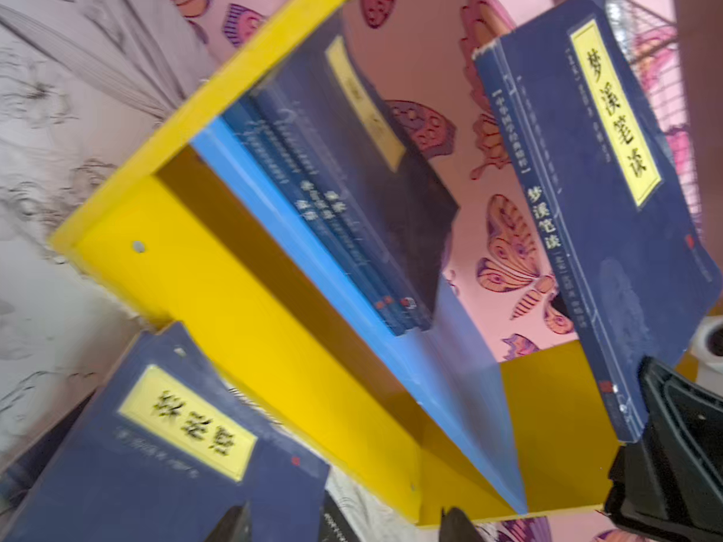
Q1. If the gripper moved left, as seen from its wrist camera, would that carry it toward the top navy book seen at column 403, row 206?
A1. No

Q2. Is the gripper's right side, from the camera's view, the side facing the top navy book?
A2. Yes

